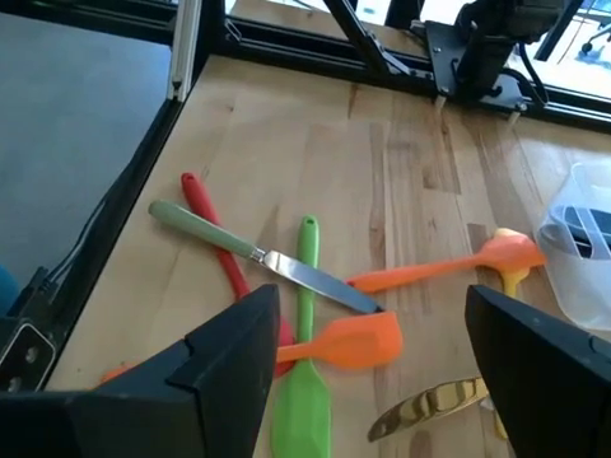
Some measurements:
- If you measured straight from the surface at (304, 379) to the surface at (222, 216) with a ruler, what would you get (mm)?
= 164
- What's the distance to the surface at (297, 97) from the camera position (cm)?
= 50.8
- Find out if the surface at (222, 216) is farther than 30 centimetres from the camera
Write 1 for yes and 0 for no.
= 1
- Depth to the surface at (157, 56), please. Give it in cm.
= 198.4
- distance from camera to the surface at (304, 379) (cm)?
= 29.0
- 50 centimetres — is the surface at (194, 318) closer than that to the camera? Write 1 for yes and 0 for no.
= 1
